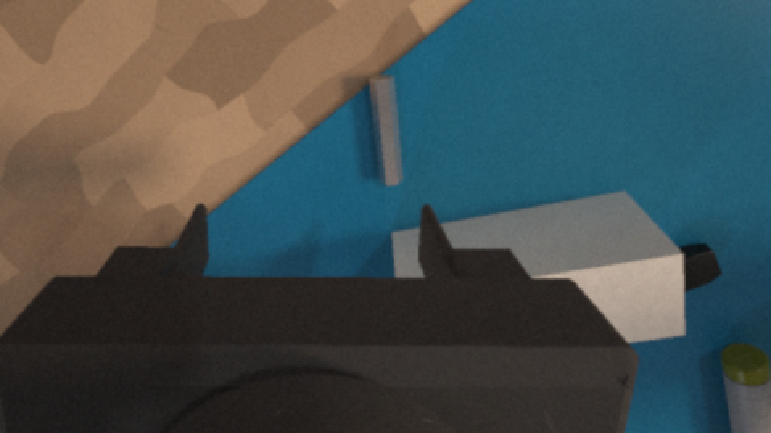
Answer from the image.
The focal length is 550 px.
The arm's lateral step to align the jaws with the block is 101 millimetres right.
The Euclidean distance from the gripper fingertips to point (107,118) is 128 millimetres.
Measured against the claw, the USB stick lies right.
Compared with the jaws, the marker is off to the right.
